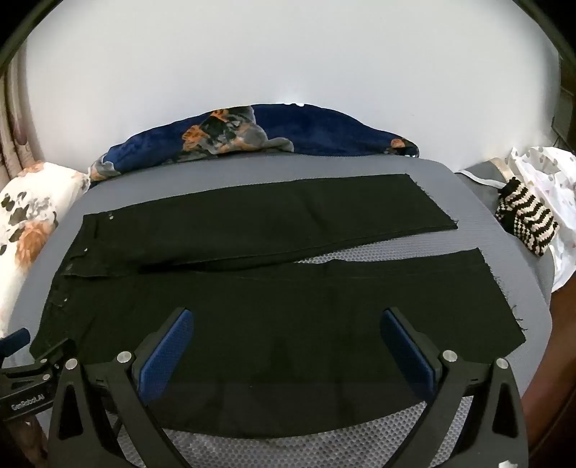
Query: Give me the depth of the spot at 453,227.
Result: 33.8 centimetres
Query: the depth at the spot at 188,133?
Result: 48.5 centimetres
Query: From where this photo was taken, how far away is the spot at 301,160?
Result: 51.1 centimetres
